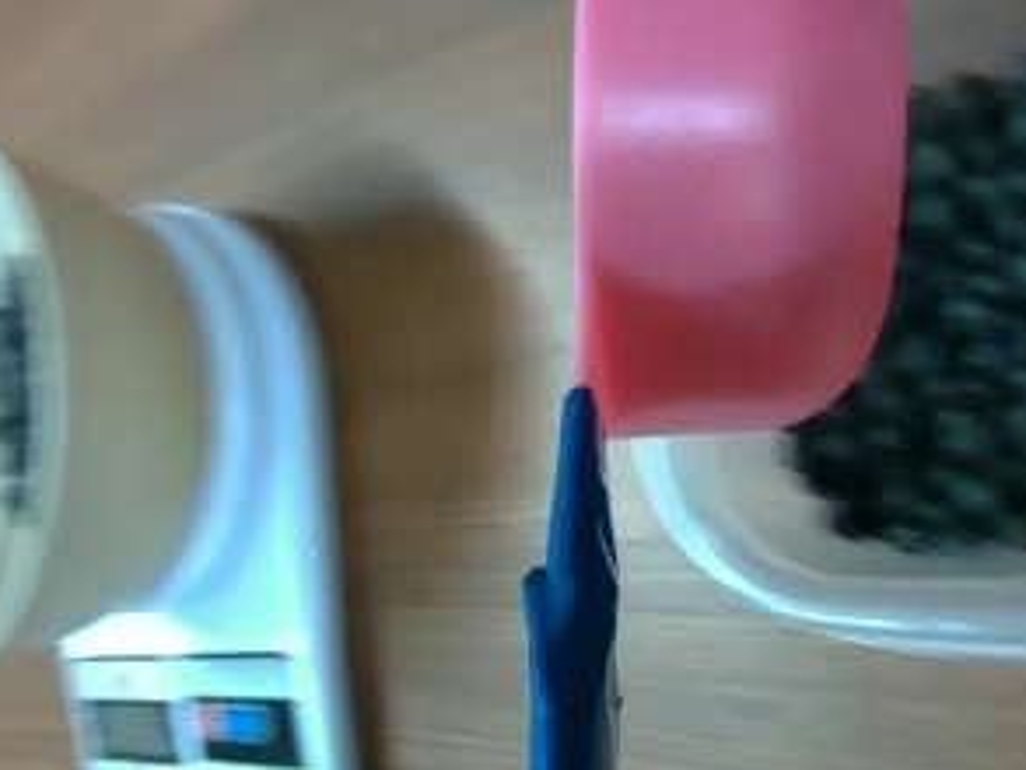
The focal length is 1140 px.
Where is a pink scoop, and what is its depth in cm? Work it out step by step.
Pixel: (737, 64)
Edge pixels: (576, 160), (901, 160)
Span in the image = 901 − 576 = 325 px
Physical span ≈ 3.6 cm
Distance from the camera = focal length × physical span / span in the image = 1140 × 3.6 / 325 = 12.6 cm
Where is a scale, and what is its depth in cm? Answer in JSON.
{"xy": [208, 687], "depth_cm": 39.4}
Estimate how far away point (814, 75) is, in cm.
11.9
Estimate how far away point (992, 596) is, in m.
0.177
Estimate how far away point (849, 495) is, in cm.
22.2
